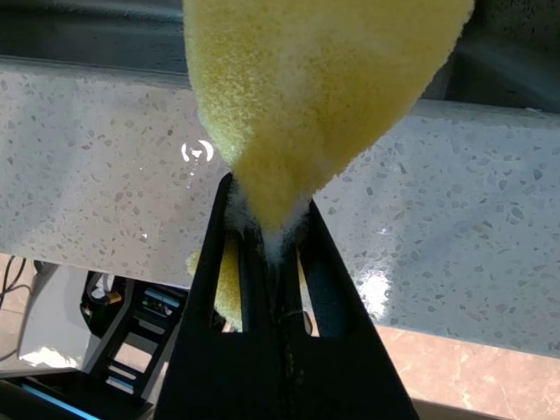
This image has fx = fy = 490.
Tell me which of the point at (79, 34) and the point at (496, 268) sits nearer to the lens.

In this photo, of the point at (79, 34) and the point at (496, 268), the one closer to the camera is the point at (496, 268).

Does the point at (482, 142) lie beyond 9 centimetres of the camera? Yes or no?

Yes.

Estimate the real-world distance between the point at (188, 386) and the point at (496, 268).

The point at (496, 268) lies at a distance from the point at (188, 386) of about 18.3 centimetres.

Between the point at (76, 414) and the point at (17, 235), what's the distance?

Measured in 3D, the distance from the point at (76, 414) to the point at (17, 235) is 31.9 centimetres.

